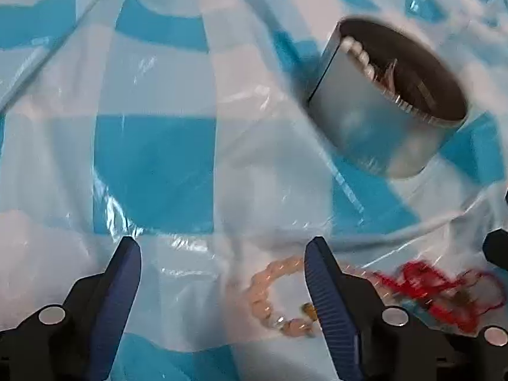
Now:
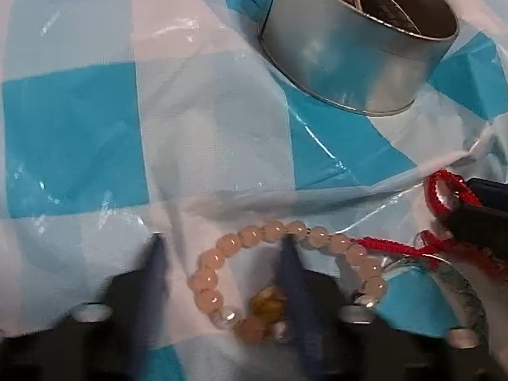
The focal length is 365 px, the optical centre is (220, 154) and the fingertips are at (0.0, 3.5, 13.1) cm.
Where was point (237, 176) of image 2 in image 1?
[287, 217]
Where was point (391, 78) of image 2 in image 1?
[409, 149]
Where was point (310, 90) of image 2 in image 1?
[346, 153]
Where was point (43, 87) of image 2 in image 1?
[133, 126]
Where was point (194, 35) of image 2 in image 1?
[263, 102]
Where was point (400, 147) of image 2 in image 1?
[410, 205]
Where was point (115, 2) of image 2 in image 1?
[191, 58]
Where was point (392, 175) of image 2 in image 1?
[403, 227]
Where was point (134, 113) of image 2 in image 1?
[210, 159]
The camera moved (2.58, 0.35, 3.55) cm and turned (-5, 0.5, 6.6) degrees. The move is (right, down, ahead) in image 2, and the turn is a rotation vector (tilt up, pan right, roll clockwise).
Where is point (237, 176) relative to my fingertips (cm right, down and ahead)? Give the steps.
Same point in image 1: (287, 217)
Lens distortion: small
Without the rotation = (287, 217) rotated by (5, -0.5, -6.6) degrees = (288, 177)
Shift in x = 288 - 237 = 51 px
Pixels from centre = 288 - 220 = 68 px
Depth = (focal length × move right - pixels from centre × move ahead) / shift = (365 × 2.58 - 68 × 3.55) / 51 = (941.7 - 241.4) / 51 = 700.3 / 51 = 13.7 cm
Right of the camera = (x - centre x) × depth / focal length = (237 - 220) × 13.7 / 365 = 0.6 cm
Down from the camera = (y - centre y) × depth / focal length = (176 - 154) × 13.7 / 365 = 0.8 cm
From the fingertips = (right, down, depth) - fingertips = (0.6, 0.8, 13.7) - (0.0, 3.5, 13.1) = (0.6, -2.7, 0.6) cm
Between the fingers? no
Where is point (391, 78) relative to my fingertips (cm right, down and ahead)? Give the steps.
Same point in image 1: (409, 149)
Lens distortion: too large to triangulate
Depth by eye ≈ 14.8 cm
Right of the camera ≈ 7.7 cm
Down from the camera ≈ -3.4 cm
From the fingertips = (right, down, depth) - fingertips = (7.7, -3.4, 14.8) - (0.0, 3.5, 13.1) = (7.7, -6.9, 1.7) cm
Between the fingers? no
